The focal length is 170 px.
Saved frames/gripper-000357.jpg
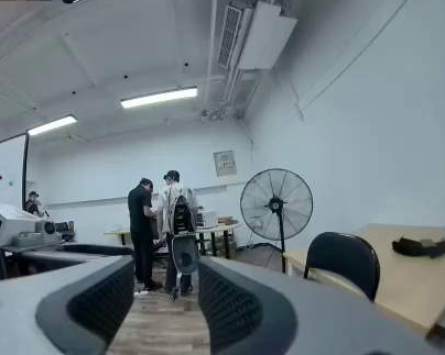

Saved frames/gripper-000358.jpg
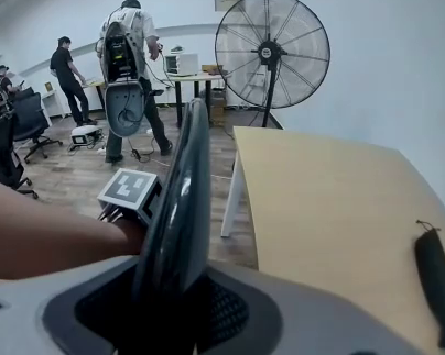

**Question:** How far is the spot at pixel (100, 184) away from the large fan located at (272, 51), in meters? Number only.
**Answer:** 1.87

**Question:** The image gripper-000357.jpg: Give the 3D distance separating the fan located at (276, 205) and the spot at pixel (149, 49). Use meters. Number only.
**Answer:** 2.85

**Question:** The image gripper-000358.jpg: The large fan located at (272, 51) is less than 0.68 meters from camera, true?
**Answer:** Nope.

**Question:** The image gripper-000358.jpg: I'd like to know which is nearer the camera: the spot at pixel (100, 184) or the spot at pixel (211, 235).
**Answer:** spot at pixel (211, 235)

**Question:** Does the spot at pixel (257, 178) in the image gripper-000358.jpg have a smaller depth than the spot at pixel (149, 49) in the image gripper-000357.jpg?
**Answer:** Yep.

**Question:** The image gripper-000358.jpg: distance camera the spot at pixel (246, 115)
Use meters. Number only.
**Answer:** 3.06

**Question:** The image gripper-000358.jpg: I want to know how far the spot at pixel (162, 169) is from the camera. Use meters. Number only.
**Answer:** 1.66

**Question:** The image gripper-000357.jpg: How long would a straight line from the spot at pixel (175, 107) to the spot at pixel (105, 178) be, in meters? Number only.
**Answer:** 2.50

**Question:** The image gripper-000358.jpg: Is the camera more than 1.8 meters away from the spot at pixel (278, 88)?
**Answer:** Nope.

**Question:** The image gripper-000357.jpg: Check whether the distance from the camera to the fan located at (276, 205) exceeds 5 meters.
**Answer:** Nope.

